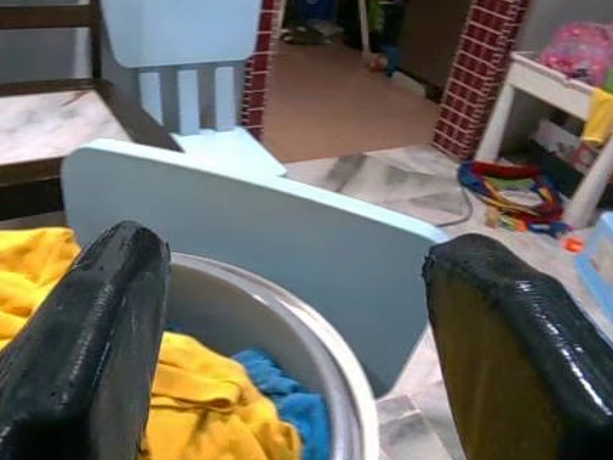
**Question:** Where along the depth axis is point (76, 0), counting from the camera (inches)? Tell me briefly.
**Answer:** Point (76, 0) has a depth from the camera of 45.4in.

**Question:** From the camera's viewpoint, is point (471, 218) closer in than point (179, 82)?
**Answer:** No

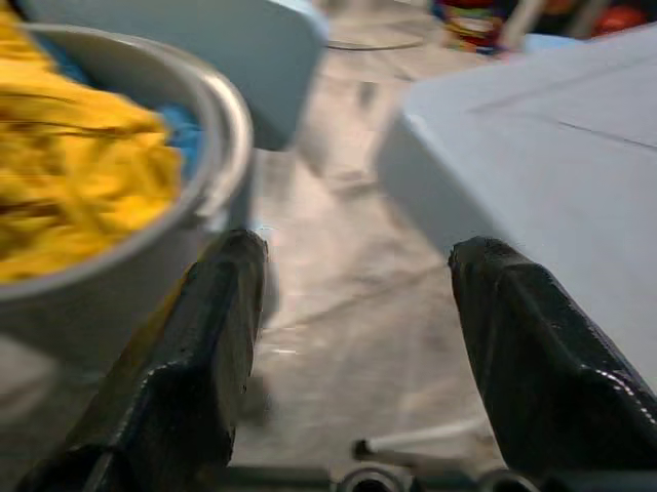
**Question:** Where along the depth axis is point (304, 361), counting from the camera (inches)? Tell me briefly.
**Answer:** Point (304, 361) has a depth from the camera of 34.8in.

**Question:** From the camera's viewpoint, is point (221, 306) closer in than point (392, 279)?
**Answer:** Yes

